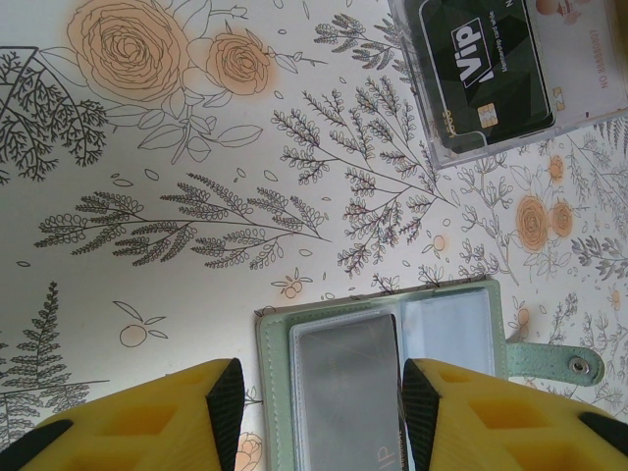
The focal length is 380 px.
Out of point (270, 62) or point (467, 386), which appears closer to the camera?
point (467, 386)

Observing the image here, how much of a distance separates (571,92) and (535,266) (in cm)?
11.9

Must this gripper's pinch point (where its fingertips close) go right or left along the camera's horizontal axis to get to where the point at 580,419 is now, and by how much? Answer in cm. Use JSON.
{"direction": "right", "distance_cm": 4.1}

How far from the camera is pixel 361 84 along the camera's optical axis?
19.4 cm

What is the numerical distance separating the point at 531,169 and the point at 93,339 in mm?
281

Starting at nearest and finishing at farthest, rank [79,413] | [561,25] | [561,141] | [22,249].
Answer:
[79,413] < [22,249] < [561,25] < [561,141]

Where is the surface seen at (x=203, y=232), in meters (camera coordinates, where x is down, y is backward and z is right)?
(-0.002, -0.149, -0.044)

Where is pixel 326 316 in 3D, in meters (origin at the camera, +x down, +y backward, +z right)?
(0.036, -0.170, 0.004)

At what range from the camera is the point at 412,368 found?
0.284 ft

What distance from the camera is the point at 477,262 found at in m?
0.23

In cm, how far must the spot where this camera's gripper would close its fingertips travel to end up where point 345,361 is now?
7.6

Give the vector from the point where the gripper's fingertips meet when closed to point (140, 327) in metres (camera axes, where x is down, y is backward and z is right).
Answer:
(-0.002, -0.042, -0.065)

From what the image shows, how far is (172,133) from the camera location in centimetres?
14.5

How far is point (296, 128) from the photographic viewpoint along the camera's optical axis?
0.17 metres

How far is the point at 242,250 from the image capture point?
0.514ft

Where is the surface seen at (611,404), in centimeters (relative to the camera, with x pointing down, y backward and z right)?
(13.9, -31.2, 24.3)

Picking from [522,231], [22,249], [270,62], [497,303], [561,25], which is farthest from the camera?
[522,231]

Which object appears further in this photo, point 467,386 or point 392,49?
point 392,49

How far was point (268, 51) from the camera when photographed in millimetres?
168

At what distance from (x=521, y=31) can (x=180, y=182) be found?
0.19 meters

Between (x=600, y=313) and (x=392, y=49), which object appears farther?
(x=600, y=313)

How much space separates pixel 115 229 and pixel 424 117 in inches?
6.64

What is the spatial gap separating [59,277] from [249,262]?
0.07 metres

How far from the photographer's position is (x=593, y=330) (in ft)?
1.00

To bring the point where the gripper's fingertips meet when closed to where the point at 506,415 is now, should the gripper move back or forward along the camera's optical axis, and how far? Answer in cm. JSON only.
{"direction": "back", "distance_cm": 2.4}

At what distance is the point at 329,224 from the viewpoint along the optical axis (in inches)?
7.06

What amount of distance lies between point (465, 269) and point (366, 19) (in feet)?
0.49
